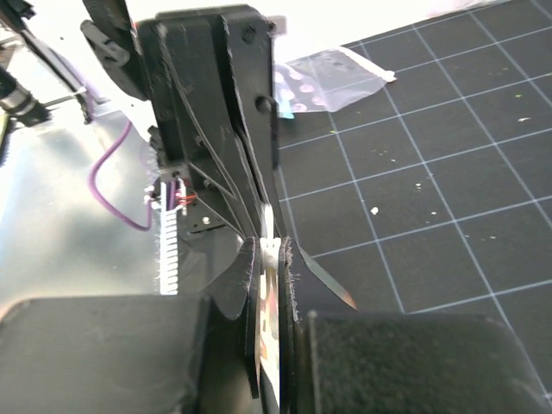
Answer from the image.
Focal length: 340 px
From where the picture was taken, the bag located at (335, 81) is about 63 cm away.
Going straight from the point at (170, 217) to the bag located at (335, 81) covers 39 cm.
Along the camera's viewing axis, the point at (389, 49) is 65 cm out.
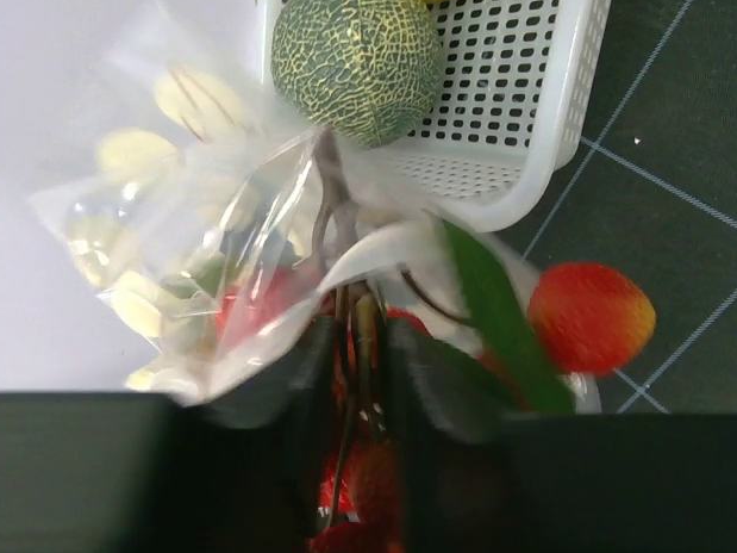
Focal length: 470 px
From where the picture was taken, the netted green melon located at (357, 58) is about 27 cm away.
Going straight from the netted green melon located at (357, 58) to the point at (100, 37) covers 35 cm.
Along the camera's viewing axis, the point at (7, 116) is 46 cm out.
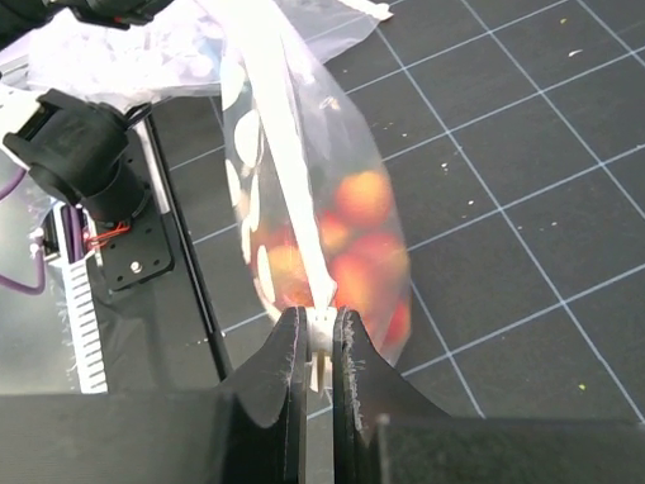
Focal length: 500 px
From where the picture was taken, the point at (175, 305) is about 48 cm away.
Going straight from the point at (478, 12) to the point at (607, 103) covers 19 cm.
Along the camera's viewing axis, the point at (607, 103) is 50 cm out.
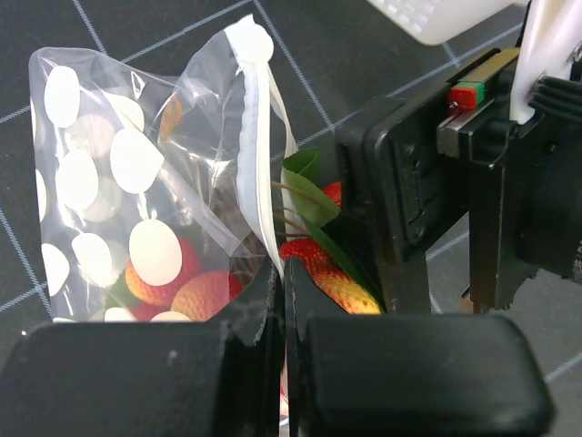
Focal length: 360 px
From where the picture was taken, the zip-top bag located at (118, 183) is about 20 cm away.
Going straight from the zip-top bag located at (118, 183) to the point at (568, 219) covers 21 cm.
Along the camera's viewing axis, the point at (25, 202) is 22 cm out.
